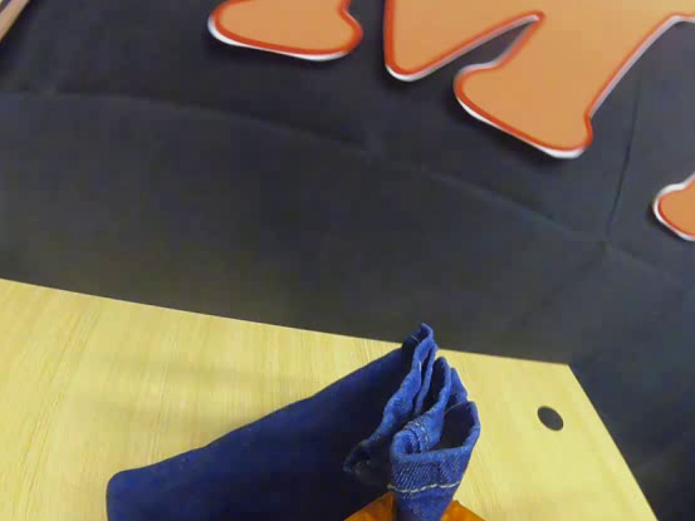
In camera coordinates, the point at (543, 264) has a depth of 0.40 m.
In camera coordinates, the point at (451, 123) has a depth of 0.33 m.
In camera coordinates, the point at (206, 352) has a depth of 0.53 m.
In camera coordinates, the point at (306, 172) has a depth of 0.37 m.
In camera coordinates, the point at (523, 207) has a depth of 0.38 m.
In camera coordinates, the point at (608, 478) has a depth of 0.50 m.
